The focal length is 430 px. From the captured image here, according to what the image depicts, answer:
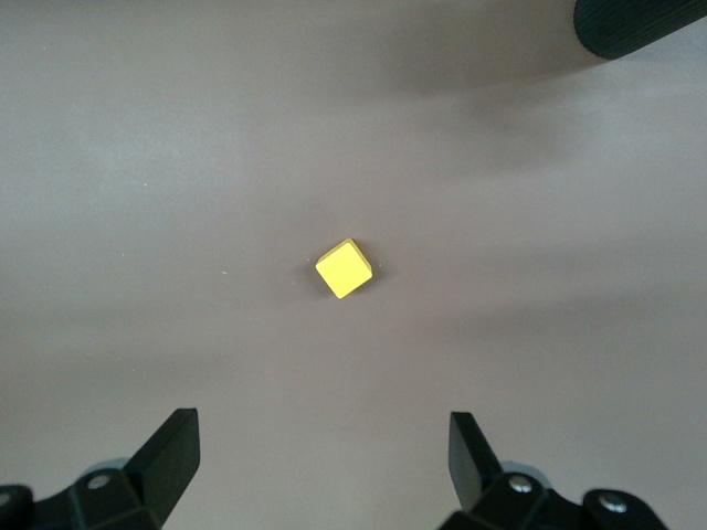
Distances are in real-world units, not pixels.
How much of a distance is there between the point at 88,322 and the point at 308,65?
0.44m

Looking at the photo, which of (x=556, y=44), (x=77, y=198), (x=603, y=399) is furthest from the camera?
(x=603, y=399)

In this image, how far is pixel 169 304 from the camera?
0.56 metres

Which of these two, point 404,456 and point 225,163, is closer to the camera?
point 225,163

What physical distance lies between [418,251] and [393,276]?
4.5 cm

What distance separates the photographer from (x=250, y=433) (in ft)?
1.94

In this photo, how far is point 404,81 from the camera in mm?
505

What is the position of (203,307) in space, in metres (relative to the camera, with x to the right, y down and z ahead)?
(-0.200, 0.053, 0.558)

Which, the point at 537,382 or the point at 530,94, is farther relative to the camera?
the point at 537,382

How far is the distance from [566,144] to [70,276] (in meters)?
0.65

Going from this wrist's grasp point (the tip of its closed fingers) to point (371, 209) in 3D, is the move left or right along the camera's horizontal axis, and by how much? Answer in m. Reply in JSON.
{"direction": "right", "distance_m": 0.030}

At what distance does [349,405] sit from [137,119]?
45.4 cm

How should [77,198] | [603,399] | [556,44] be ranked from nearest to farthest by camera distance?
[556,44] < [77,198] < [603,399]

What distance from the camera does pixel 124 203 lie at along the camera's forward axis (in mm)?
536

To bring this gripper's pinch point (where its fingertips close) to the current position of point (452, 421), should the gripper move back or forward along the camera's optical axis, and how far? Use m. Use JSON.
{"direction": "back", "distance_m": 0.024}

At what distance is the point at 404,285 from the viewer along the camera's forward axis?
1.802 feet

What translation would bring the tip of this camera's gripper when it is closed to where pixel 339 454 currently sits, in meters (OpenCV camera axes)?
(-0.012, 0.202, 0.430)

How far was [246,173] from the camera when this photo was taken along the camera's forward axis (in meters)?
0.53

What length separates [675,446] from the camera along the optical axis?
22.90 inches

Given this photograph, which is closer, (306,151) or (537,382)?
(306,151)

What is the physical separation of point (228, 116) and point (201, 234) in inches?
5.88

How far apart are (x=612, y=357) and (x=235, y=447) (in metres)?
0.53

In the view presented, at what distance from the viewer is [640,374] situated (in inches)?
22.25

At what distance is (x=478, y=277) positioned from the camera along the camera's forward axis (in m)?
0.55

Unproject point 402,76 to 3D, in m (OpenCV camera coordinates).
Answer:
(0.055, -0.225, 0.504)

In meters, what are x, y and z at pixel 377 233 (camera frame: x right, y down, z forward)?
(0.026, -0.042, 0.538)

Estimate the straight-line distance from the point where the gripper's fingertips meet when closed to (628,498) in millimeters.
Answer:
99
